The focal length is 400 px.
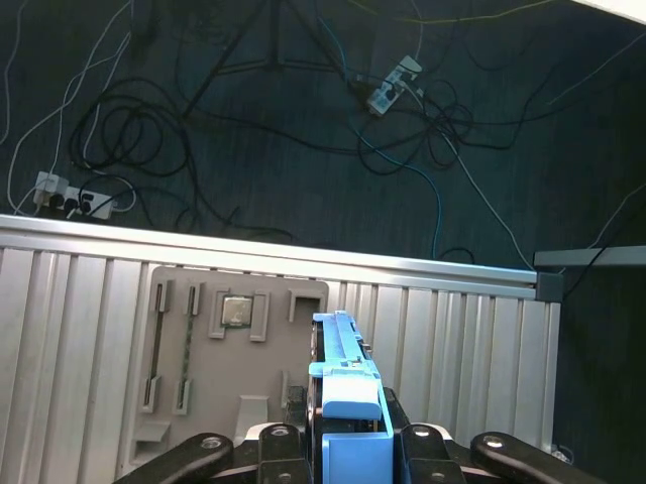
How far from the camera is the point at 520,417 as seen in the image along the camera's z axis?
0.515 metres

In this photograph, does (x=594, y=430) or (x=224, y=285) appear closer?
(x=224, y=285)

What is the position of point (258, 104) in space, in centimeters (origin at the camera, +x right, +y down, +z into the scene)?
(-21.4, -47.9, 133.3)

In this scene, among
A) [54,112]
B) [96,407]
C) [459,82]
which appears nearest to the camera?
[96,407]

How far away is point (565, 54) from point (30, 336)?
180.5 cm

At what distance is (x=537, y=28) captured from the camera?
1.463 m

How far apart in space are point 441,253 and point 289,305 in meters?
1.016

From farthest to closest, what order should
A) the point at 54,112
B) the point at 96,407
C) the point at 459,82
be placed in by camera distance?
1. the point at 459,82
2. the point at 54,112
3. the point at 96,407

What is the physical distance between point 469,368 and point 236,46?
1.260m

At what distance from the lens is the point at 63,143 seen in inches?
49.39

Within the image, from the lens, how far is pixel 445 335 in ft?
1.672

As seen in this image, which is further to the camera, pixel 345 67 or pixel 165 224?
pixel 345 67

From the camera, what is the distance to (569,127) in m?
1.467

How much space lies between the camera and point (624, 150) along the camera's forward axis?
4.922ft

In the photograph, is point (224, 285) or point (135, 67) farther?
point (135, 67)

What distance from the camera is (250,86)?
1.331 m

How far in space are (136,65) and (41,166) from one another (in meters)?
0.443

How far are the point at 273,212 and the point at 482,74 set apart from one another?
2.971ft

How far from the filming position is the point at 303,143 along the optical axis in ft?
4.427

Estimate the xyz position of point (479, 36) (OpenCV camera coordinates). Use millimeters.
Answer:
(569, -764, 1433)

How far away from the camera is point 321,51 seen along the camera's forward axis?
1360 mm

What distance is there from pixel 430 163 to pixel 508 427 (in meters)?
1.038

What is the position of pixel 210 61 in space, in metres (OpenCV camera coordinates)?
(-0.374, -0.620, 1.319)
